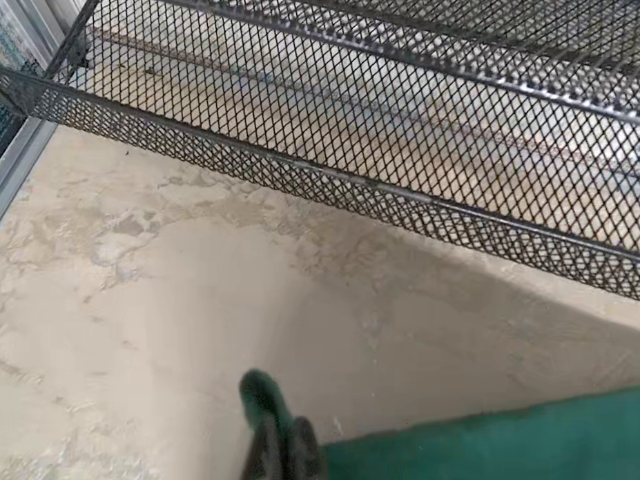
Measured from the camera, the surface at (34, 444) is 10.0 in away.
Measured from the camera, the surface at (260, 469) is 3.2 in away.
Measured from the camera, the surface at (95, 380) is 10.4 in away.
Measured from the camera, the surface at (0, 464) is 9.8 in away.
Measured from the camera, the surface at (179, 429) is 10.2 in away.
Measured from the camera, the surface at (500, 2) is 9.6 in away.
